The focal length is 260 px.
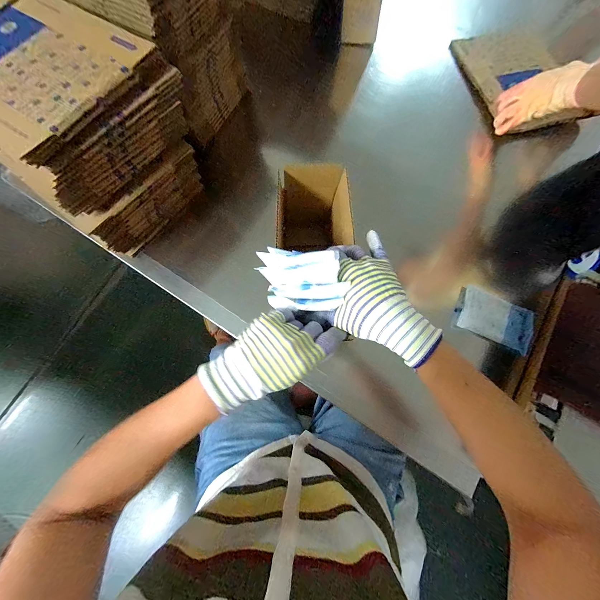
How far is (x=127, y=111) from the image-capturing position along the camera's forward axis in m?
0.33

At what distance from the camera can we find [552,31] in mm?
1311

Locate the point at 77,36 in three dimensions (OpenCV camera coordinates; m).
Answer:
(-0.288, -0.342, 0.336)

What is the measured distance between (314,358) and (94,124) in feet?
1.24

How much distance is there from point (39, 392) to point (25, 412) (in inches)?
3.53

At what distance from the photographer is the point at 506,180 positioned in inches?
28.84

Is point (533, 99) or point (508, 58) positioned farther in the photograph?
point (508, 58)

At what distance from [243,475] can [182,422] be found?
0.745ft

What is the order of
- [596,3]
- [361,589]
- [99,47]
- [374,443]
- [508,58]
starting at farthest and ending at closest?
[596,3]
[508,58]
[374,443]
[99,47]
[361,589]

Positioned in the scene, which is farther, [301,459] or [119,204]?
[301,459]

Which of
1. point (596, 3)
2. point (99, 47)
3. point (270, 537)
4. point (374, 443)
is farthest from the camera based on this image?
point (596, 3)

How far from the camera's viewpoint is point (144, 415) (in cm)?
27.2

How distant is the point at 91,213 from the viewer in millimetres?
376

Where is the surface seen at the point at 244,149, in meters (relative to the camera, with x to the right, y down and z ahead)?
(-0.150, -0.411, 0.709)

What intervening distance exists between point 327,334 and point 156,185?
0.39 m

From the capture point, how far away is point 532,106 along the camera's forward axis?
1.678 feet

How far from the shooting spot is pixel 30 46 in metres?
0.33

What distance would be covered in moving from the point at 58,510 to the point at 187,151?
1.615 ft

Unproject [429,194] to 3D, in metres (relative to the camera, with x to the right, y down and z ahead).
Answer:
(0.496, -0.403, 0.990)

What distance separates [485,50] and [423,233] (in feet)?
1.69

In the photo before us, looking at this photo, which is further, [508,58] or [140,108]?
[508,58]

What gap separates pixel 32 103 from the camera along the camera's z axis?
299 mm

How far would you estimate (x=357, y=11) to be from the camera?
2.074 ft
